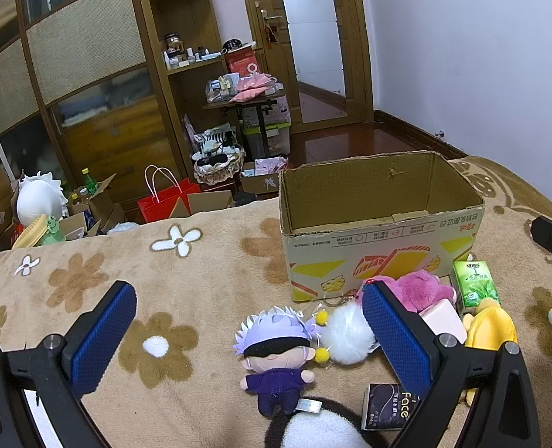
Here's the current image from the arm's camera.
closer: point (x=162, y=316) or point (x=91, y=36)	Point (x=162, y=316)
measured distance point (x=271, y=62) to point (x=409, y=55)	0.98 meters
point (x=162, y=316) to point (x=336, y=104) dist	2.10 meters
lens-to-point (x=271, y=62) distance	1.64 meters
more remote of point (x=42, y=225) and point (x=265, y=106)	Point (x=265, y=106)
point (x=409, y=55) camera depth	1.39 meters
